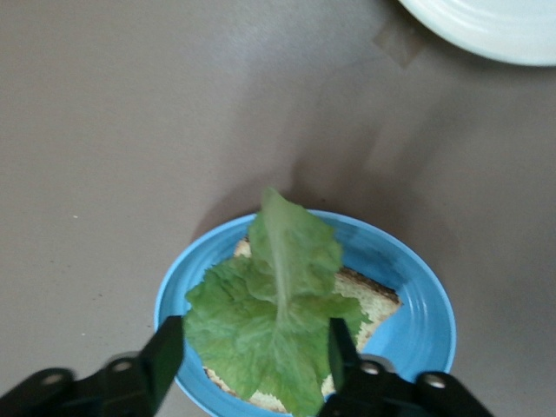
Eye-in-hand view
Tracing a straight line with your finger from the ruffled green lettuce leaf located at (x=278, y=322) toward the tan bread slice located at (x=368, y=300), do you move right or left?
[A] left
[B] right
[B] right
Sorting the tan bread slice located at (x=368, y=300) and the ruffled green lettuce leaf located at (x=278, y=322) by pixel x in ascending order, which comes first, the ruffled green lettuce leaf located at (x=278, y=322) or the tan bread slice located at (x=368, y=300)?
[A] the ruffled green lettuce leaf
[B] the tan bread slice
[A] the ruffled green lettuce leaf
